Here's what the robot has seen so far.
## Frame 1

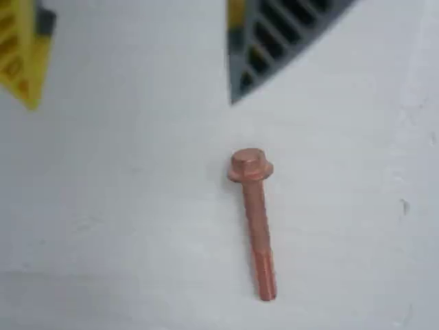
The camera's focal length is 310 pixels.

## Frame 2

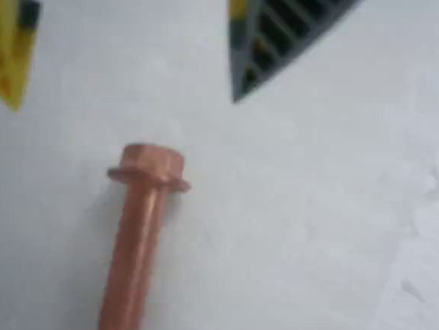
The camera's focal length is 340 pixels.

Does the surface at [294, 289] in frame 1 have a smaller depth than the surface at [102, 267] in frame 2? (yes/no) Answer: no
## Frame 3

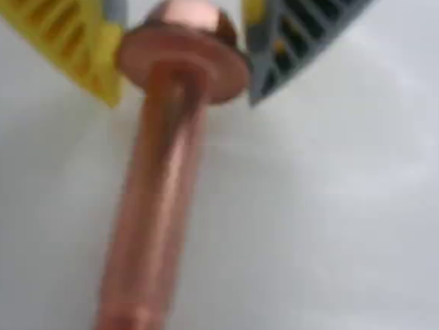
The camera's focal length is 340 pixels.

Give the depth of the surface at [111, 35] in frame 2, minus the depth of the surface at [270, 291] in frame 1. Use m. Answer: -0.034m
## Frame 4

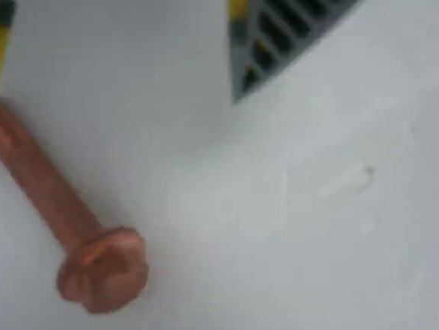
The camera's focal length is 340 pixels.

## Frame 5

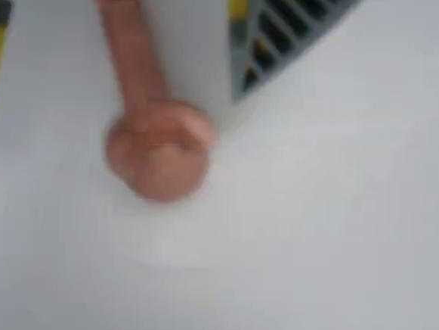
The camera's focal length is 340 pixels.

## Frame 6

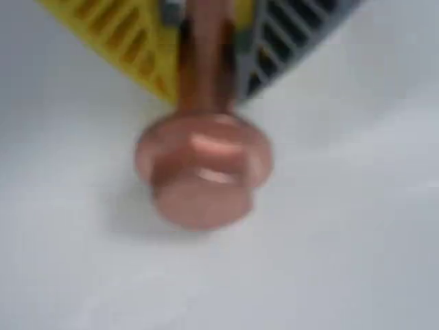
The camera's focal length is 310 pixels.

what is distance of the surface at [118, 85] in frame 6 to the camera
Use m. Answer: 0.126m
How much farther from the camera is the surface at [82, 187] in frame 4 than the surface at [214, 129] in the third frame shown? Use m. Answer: 0.027m
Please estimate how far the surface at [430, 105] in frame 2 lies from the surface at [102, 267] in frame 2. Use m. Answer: 0.213m
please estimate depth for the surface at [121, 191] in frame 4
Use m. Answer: 0.169m
